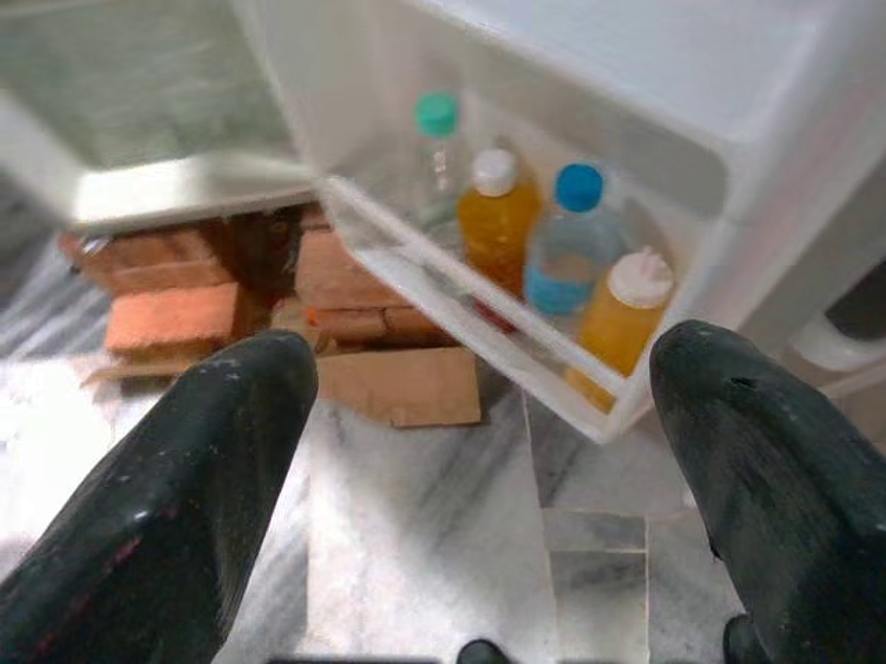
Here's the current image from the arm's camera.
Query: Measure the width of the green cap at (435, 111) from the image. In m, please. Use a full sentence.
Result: The breadth of the green cap at (435, 111) is about 0.031 m.
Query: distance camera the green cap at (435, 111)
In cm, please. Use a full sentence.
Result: Seen from the camera, the green cap at (435, 111) lies at a depth of 39.5 cm.
